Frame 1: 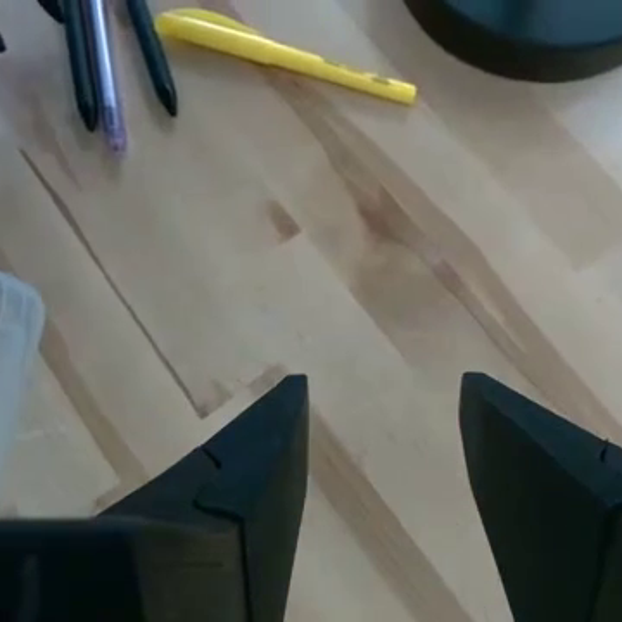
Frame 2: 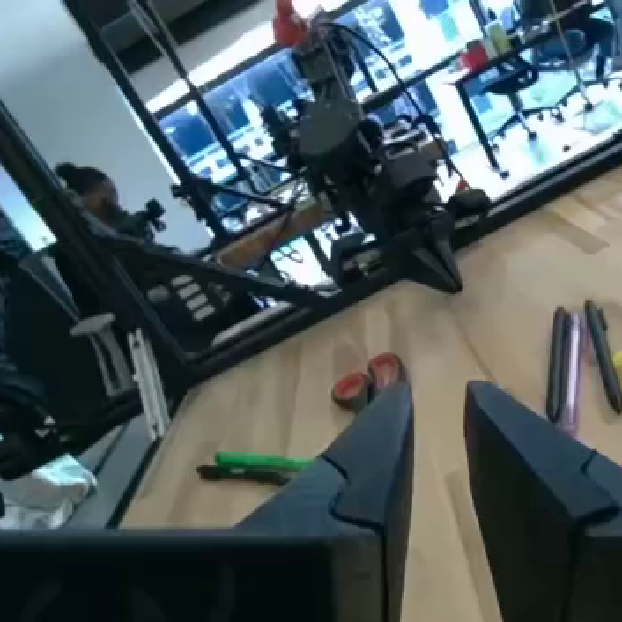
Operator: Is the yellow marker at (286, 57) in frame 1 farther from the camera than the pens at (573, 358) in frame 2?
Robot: No
